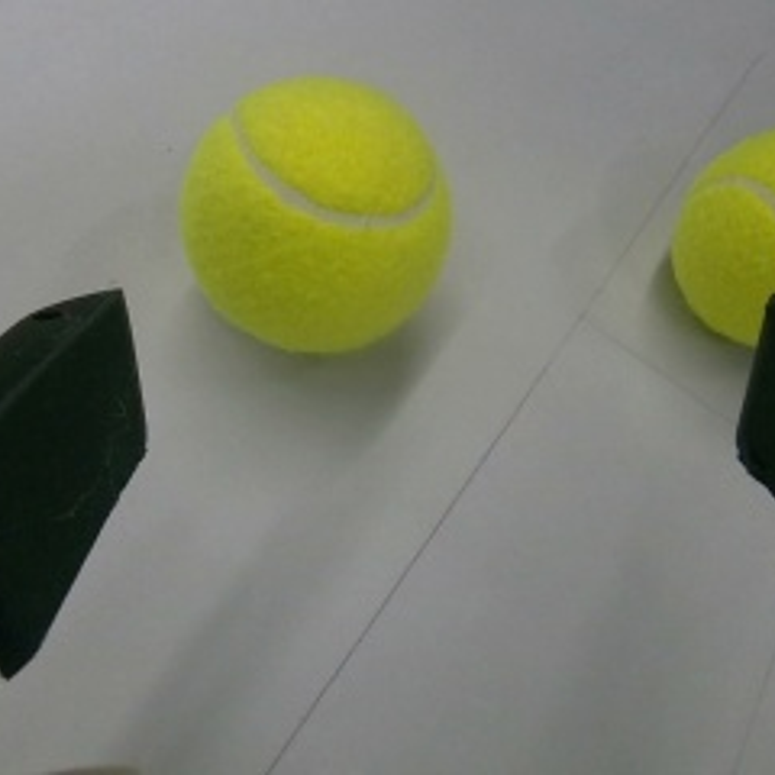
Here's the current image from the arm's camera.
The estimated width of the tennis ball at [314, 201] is 6.1 centimeters.
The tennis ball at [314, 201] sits 14.6 centimeters from the camera.
